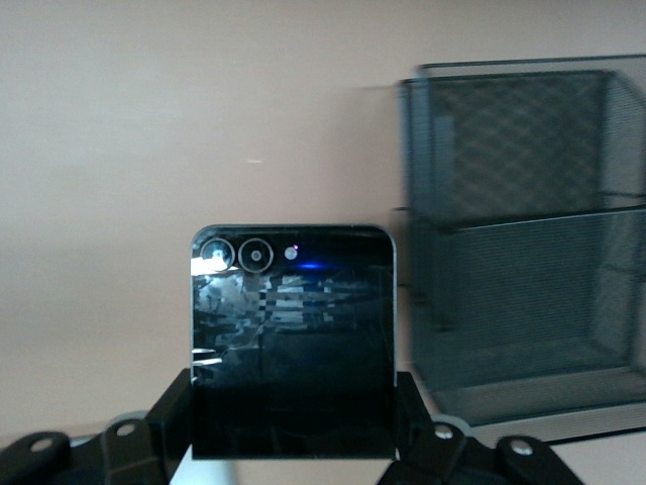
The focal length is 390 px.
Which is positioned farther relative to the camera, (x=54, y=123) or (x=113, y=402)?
(x=113, y=402)

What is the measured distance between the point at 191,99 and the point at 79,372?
327 millimetres

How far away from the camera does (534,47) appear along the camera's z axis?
42.3cm

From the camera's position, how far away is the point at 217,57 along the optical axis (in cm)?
39.2

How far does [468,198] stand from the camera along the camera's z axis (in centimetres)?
44.4

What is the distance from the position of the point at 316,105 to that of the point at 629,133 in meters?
0.336

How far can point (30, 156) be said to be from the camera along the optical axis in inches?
15.40

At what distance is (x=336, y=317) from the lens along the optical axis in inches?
5.65

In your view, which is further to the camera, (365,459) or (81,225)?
(81,225)

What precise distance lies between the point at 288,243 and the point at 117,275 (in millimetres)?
353

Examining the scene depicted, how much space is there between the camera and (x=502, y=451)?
0.338ft

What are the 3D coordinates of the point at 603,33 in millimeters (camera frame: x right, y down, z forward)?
(306, -232, 428)

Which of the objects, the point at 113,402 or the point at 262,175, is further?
the point at 113,402

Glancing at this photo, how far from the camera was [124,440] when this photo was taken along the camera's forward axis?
0.106 m

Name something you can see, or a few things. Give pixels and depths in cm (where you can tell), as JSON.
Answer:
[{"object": "mesh basket", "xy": [526, 252]}, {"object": "squarish glossy phone", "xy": [293, 322], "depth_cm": 14.4}]

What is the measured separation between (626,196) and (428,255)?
22.6 centimetres

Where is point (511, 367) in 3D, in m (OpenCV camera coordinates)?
(0.221, 0.147, 0.462)

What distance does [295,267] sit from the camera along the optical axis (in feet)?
0.468
